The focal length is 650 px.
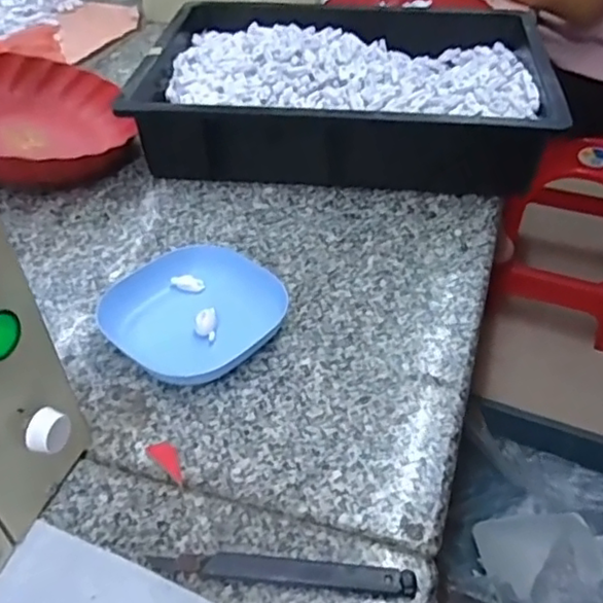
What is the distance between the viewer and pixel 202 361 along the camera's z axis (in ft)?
1.70

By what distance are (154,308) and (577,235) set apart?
61.64 inches

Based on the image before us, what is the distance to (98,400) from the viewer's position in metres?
0.50

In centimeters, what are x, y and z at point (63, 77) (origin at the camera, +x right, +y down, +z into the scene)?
(-30.1, -28.3, 83.5)

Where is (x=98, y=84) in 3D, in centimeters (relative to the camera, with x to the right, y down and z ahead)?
(-25.5, -27.2, 83.0)

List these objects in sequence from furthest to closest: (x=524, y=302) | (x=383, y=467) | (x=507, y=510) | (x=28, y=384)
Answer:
1. (x=524, y=302)
2. (x=507, y=510)
3. (x=383, y=467)
4. (x=28, y=384)

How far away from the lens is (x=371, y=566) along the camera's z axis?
0.39m

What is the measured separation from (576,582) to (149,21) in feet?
3.62

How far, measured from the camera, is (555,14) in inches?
45.15

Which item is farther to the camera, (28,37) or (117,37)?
(117,37)

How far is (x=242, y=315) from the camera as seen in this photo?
1.815 ft

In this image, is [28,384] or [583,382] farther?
[583,382]

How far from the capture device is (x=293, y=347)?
1.754ft

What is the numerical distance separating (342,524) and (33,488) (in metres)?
0.20

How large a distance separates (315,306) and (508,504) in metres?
0.86

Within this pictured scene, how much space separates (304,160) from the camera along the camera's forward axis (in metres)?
0.70

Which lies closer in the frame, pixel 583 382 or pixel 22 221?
pixel 22 221

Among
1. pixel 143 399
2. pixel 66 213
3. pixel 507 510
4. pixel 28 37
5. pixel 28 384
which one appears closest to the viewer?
pixel 28 384

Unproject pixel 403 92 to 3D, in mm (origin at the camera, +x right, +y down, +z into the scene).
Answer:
(118, -242, 755)

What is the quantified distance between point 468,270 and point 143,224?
12.90 inches

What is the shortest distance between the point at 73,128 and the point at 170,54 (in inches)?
5.98

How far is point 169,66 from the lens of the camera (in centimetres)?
79.0

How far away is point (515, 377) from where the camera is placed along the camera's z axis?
5.621 ft
